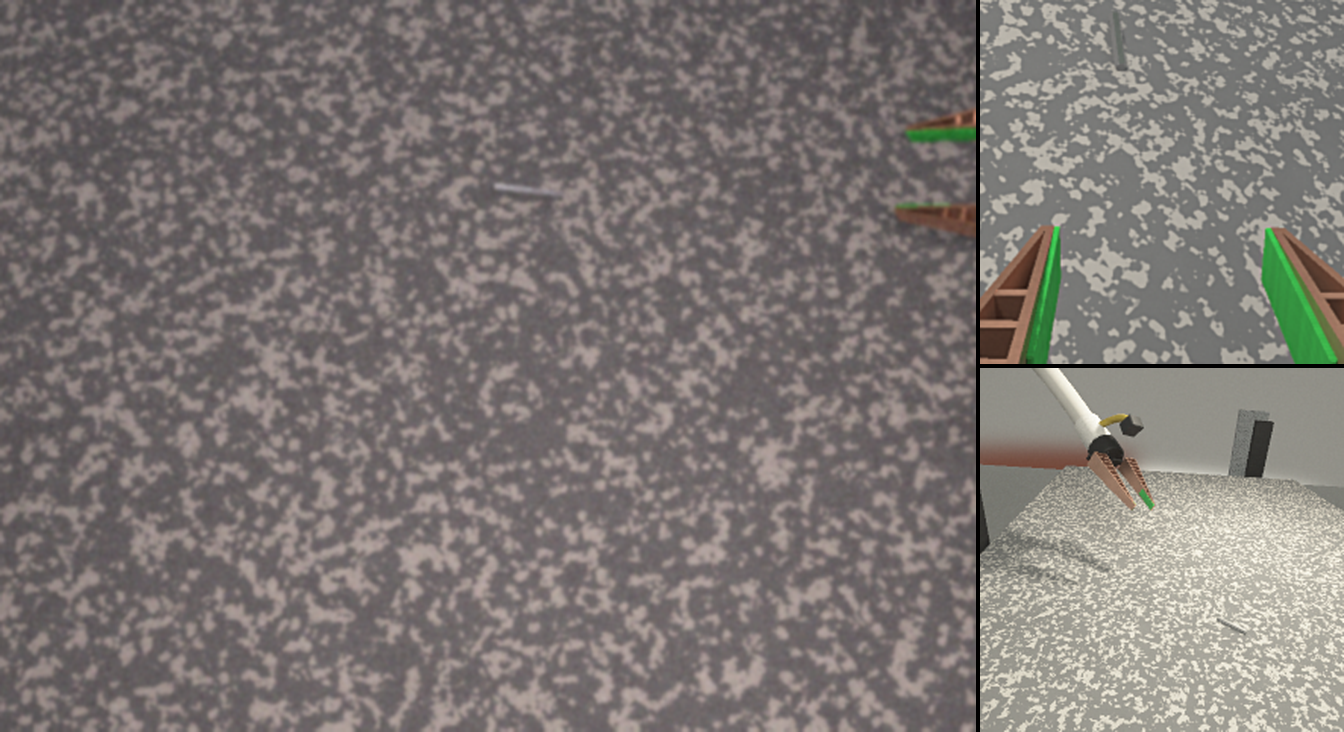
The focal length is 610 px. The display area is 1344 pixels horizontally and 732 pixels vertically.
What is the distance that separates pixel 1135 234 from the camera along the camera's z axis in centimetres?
29.6

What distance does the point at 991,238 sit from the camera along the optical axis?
27.4 centimetres

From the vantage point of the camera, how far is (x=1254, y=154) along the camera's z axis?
350 millimetres

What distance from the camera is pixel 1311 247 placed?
1.057 ft

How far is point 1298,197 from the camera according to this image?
0.34 m

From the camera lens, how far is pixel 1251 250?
1.018 ft

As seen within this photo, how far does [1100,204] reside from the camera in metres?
0.30

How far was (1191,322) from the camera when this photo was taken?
27.8 cm
